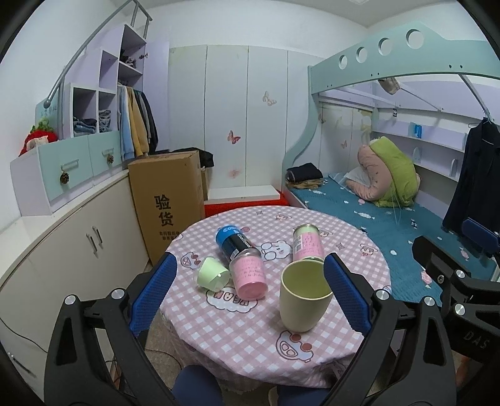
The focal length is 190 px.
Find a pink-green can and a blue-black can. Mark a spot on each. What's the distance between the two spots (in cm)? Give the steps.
Pink-green can: at (308, 247), depth ≈ 35.6 cm
Blue-black can: at (233, 243), depth ≈ 38.5 cm
Gap across the image ≈ 14.7 cm
Depth gap = 38.5 - 35.6 = 2.9 cm
Straight-line distance = √(gap across the image² + depth gap²) = √(14.7² + 2.9²) = 15.0 cm
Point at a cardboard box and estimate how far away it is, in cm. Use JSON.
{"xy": [165, 184], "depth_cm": 108.2}
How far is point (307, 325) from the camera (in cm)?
22.8
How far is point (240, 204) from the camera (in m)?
1.592
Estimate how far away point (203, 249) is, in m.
0.462
